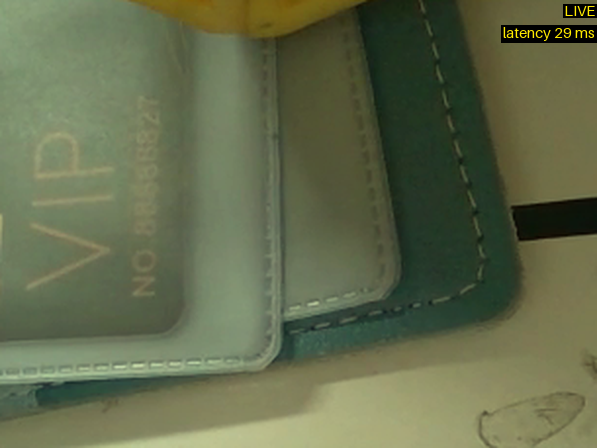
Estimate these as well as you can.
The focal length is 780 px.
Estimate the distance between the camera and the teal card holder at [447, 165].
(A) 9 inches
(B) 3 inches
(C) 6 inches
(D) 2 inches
B
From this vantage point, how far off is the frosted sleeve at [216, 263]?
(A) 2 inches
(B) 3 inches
B
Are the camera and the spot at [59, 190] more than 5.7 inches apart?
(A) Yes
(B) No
B
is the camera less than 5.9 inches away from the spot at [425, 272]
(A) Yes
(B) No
A
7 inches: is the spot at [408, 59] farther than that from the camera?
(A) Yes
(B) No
B
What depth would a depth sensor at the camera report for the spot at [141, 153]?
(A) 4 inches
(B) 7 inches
A
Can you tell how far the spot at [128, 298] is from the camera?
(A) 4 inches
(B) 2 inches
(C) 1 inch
A
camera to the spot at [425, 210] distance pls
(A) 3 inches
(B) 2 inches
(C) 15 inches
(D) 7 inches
A
